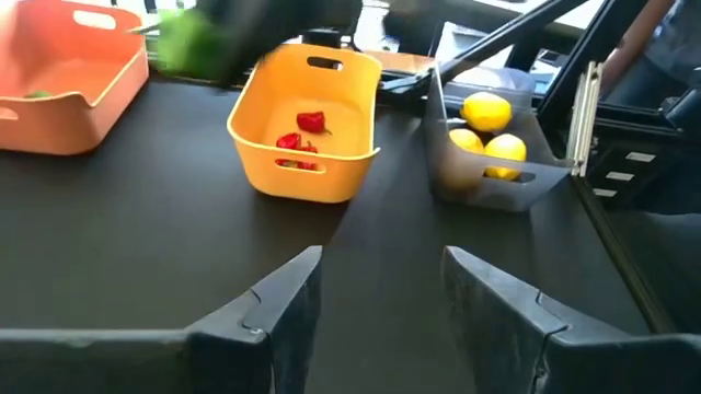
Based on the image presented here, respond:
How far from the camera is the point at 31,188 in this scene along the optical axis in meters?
0.34

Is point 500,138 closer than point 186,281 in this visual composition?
No

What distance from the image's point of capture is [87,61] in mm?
462

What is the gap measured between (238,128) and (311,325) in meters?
0.28

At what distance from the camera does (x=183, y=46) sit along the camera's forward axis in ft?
0.54

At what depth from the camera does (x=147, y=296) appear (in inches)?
11.24

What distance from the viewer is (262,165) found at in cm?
32.7

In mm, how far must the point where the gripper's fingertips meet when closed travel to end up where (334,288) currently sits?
215

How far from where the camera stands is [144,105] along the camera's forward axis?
0.44 meters

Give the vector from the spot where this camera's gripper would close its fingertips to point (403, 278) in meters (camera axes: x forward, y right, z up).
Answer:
(0.221, 0.036, -0.054)

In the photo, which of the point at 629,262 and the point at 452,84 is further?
the point at 452,84

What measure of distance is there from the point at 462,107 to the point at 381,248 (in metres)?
0.26

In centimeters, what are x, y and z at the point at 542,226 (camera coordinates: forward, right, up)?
(40.1, 21.5, -2.9)

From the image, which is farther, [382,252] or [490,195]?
[490,195]

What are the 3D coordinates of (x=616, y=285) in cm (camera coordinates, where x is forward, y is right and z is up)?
(36.1, 27.0, -8.7)

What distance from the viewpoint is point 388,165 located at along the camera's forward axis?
431 millimetres

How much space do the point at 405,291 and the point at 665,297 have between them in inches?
16.32

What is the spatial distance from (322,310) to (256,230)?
0.10m

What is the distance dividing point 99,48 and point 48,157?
0.577 ft

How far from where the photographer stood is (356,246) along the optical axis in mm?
346

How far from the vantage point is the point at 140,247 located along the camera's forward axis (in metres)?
0.31

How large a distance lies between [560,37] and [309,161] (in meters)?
0.59

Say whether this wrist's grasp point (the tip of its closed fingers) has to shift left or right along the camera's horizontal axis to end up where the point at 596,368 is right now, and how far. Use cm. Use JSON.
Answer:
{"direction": "right", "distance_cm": 2.3}

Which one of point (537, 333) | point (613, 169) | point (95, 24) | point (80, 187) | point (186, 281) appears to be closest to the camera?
point (537, 333)

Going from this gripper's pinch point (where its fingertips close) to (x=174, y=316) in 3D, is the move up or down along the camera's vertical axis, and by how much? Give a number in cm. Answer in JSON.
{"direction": "down", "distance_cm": 7.3}

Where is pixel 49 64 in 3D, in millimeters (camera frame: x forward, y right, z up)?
(445, -386, 173)

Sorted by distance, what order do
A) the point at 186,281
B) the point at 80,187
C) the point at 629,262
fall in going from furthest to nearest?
1. the point at 629,262
2. the point at 80,187
3. the point at 186,281
